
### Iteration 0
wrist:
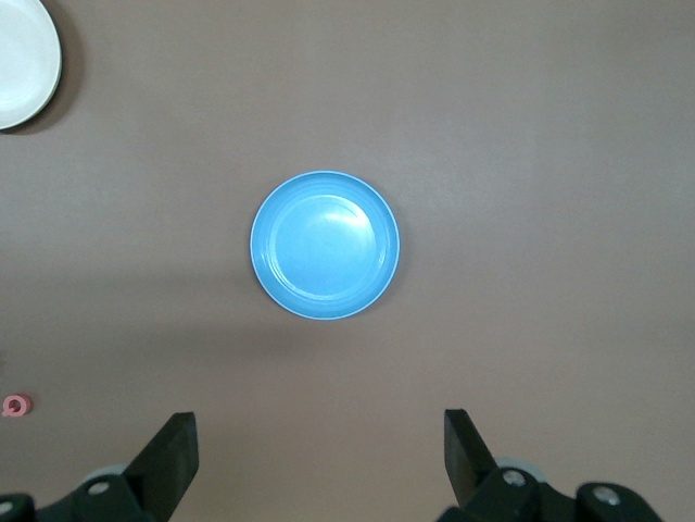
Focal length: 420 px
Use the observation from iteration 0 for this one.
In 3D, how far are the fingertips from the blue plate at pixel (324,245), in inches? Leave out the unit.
16.6


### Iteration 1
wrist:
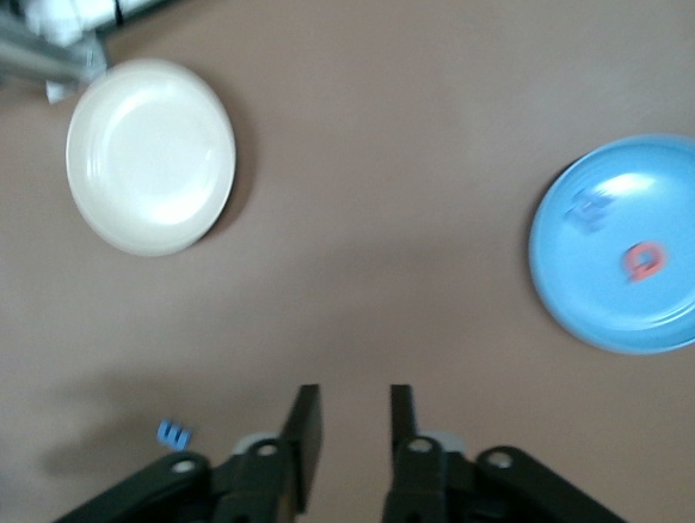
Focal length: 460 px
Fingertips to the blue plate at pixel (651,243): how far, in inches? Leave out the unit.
15.1


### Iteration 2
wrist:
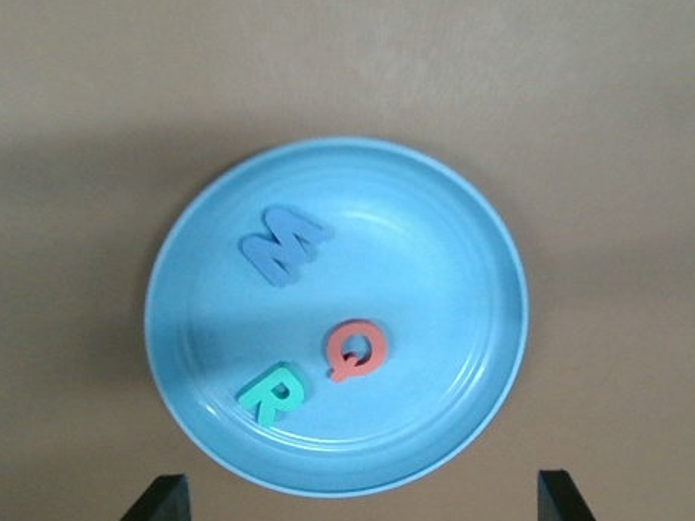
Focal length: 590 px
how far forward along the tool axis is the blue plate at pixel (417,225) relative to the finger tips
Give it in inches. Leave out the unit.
6.3

